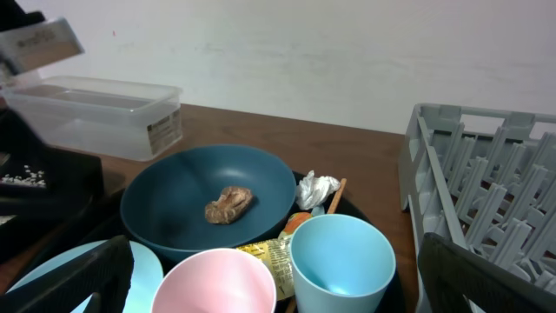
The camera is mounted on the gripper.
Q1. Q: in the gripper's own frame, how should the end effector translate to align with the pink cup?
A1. Left 4.1 cm, down 10.4 cm.

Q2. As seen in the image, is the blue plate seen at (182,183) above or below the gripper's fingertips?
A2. Above.

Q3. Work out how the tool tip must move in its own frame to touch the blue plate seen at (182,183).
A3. Left 13.3 cm, down 13.0 cm, forward 27.3 cm.

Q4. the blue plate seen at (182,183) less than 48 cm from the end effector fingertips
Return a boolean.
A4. True

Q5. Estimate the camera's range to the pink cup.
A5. About 21.2 cm.

